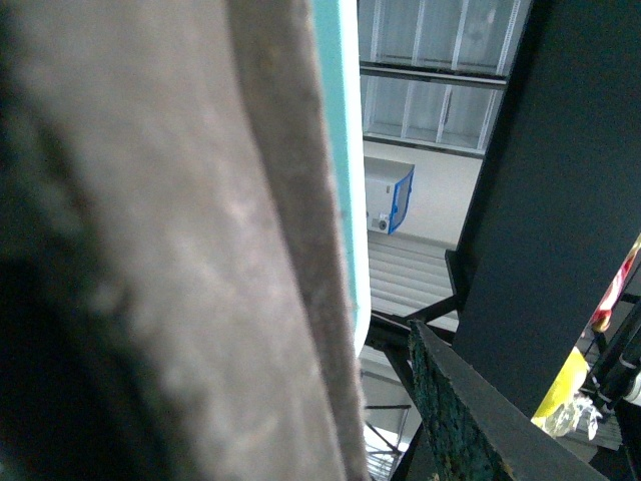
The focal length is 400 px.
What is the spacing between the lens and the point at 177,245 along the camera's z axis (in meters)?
0.065

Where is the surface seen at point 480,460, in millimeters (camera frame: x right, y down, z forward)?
(27, 36, 67)

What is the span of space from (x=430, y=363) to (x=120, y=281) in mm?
63

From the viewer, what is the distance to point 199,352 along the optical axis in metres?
0.066

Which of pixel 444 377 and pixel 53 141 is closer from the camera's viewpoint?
pixel 53 141

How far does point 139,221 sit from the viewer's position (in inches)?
2.44

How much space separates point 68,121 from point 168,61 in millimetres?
19

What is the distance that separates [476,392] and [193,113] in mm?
72

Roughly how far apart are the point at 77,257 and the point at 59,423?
0.029m

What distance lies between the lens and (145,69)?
6.4cm

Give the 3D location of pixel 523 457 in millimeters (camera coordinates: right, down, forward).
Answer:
(31, 33, 61)

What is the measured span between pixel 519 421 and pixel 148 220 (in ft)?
0.230

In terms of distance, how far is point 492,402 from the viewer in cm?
7.2

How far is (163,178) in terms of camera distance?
0.064 metres

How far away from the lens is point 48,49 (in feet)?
0.186

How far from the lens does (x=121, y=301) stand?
61 millimetres

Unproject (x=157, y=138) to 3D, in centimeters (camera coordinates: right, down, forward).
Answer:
(-2.6, -1.7, 6.4)

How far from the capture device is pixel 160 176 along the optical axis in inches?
2.52
